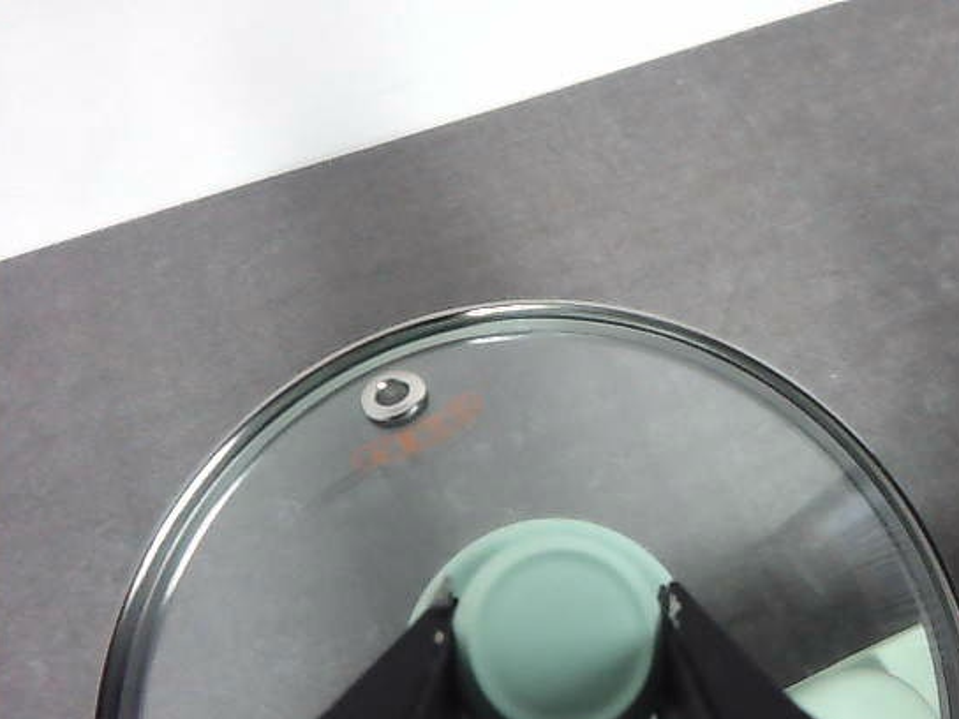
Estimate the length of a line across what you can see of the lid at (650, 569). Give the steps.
True span ~ 15.4 cm
Opposite edges: (141, 569), (940, 569)
Span in the image = 940 - 141 = 799 px
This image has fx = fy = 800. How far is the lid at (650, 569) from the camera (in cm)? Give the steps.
Distance = focal length * true span / span in the image = 800 * 15.4 / 799 = 15.4 cm
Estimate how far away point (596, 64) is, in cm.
51.5
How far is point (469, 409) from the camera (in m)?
0.178
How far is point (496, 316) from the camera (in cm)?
17.5
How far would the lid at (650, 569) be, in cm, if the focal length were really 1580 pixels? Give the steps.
Distance = focal length * true span / span in the image = 1580 * 15.4 / 799 = 30.5 cm
